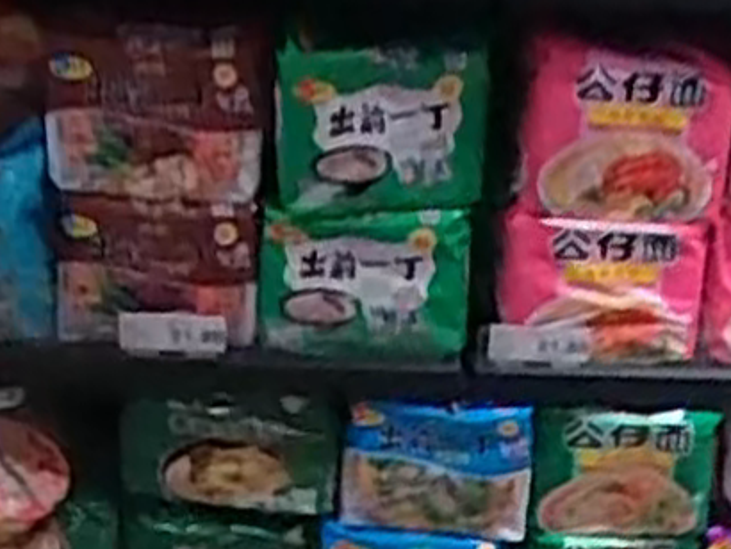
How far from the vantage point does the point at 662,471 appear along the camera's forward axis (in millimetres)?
1174

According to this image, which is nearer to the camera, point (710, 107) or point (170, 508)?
point (710, 107)

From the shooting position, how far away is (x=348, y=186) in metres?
1.094

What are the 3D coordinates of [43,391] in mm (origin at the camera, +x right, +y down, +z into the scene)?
(-276, 100, 1142)

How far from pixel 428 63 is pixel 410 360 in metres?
0.254

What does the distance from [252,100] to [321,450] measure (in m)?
0.311

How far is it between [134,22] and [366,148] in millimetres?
226

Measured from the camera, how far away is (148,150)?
1110mm

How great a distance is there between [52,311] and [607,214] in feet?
1.574

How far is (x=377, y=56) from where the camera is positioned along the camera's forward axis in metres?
1.081

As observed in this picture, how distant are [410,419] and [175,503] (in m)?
0.226

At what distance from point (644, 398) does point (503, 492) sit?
150mm

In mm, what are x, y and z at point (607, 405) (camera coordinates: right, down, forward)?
(209, 113, 1138)

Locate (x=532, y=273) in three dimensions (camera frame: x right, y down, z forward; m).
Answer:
(0.145, -0.001, 1.151)

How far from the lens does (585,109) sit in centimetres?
106.0

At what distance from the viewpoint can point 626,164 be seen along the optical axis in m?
1.088

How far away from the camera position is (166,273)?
1127 mm

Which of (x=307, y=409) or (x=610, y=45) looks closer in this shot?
(x=610, y=45)

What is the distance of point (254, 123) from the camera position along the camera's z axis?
1105 millimetres

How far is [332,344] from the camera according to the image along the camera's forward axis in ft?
3.720
